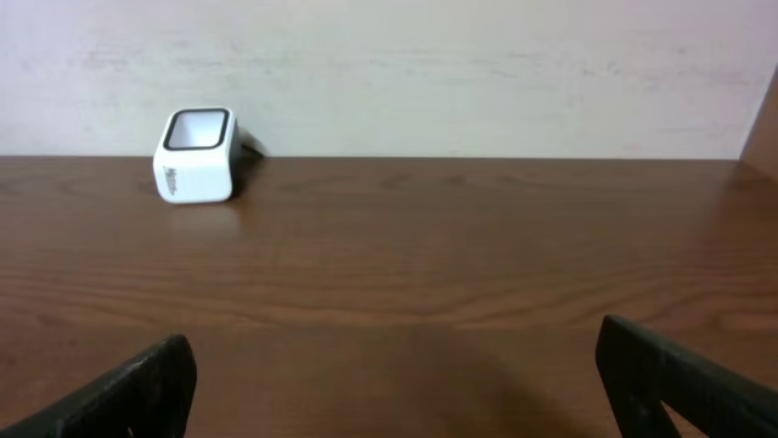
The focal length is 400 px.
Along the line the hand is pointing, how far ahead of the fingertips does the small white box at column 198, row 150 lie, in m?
Roughly 0.377 metres ahead of the tips.
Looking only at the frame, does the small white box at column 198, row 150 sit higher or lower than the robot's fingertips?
The small white box at column 198, row 150 is higher in the frame.
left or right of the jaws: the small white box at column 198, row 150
I'd say left.
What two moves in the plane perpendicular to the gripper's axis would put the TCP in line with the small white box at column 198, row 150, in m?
Move the gripper 0.221 metres left and 0.048 metres down.
